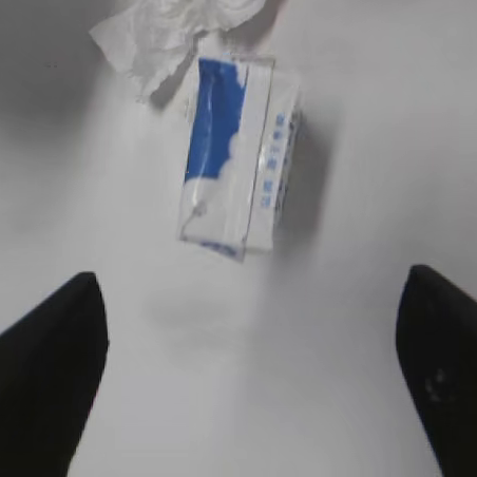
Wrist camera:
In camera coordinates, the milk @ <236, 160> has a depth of 7.0 in.
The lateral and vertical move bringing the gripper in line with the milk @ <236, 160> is 0.2 in left and 0.5 in up.
